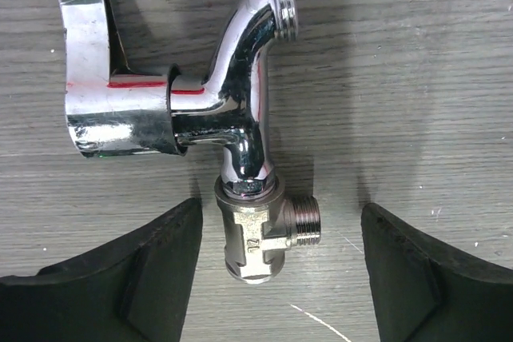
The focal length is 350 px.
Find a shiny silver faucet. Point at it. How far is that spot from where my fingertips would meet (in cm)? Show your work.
Where the fingertips would meet: pixel (279, 209), depth ≈ 14.9 cm
Shiny silver faucet: pixel (137, 112), depth ≈ 9.6 cm
Ahead = object depth − fingertip depth = 9.6 − 14.9 = -5.3 cm
Right of the fingertips ≈ -3.9 cm
Down from the fingertips ≈ -3.3 cm
Total distance = √(ahead² + right² + down²) = √((-5.3)² + (-3.9)² + (-3.3)²) = 7.4 cm
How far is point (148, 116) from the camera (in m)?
0.096
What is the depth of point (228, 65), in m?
0.094
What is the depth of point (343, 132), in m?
0.129
